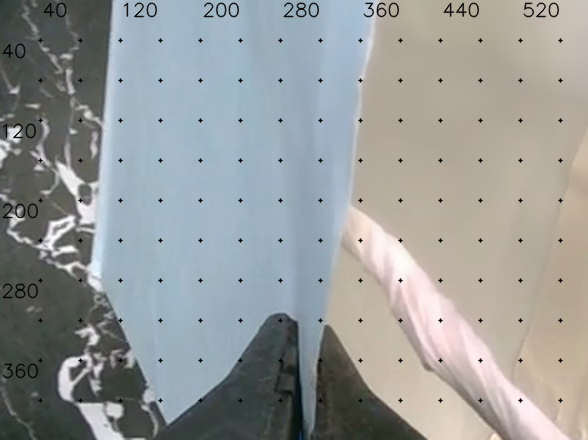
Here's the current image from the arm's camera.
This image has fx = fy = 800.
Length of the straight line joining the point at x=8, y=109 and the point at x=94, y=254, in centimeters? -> 7.7 centimeters
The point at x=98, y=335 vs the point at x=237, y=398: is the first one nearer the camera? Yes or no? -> No
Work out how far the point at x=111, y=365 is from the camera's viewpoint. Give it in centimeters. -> 36.4 centimeters
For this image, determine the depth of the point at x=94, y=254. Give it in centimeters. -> 36.2 centimeters
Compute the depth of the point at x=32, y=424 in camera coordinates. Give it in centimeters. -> 36.0 centimeters
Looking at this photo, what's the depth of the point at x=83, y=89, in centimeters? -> 36.7 centimeters
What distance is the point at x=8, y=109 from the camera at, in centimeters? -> 36.4 centimeters
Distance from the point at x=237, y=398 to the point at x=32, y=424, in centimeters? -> 29.0 centimeters
